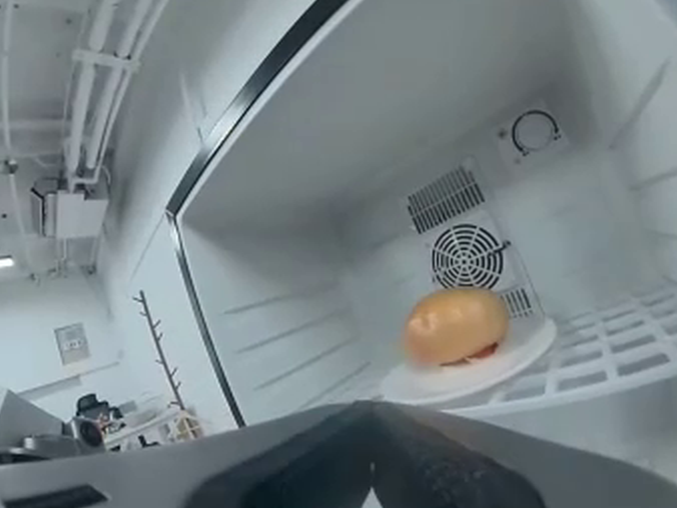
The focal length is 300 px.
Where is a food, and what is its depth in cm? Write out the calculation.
Pixel: (453, 327)
Edges: (405, 327), (507, 327)
Apparent span = 507 - 405 = 102 px
Real span: about 8.3 cm
Depth = focal length * real span / apparent span = 300 * 8.3 / 102 = 24.4 cm
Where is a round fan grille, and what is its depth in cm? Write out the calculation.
Pixel: (467, 251)
Edges: (433, 256), (503, 256)
Apparent span = 503 - 433 = 70 px
Real span: about 7.9 cm
Depth = focal length * real span / apparent span = 300 * 7.9 / 70 = 33.9 cm
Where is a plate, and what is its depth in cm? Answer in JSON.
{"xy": [413, 387], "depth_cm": 23.9}
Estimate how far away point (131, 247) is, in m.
2.354
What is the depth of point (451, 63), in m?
0.199
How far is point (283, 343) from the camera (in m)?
0.316
